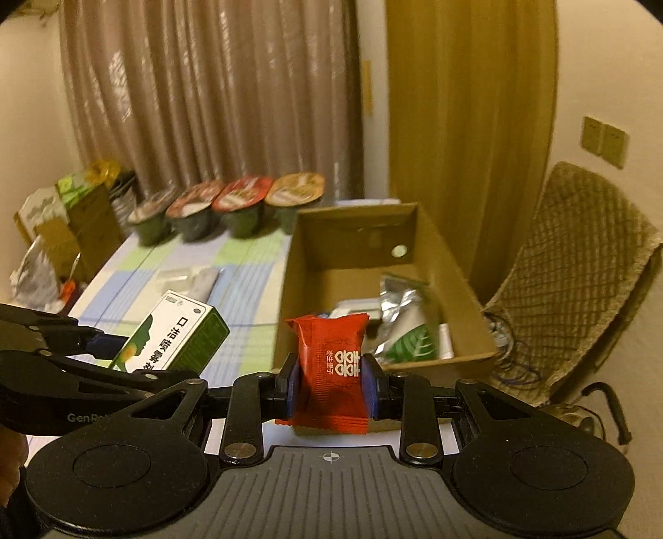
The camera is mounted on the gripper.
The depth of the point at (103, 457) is 4.5 centimetres.
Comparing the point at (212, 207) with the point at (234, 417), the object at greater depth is the point at (212, 207).
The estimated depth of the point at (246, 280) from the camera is 59.4 centimetres.
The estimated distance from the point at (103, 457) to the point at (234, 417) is 3.5 centimetres.
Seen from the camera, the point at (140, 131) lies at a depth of 140.3 centimetres.
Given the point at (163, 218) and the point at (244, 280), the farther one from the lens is the point at (163, 218).
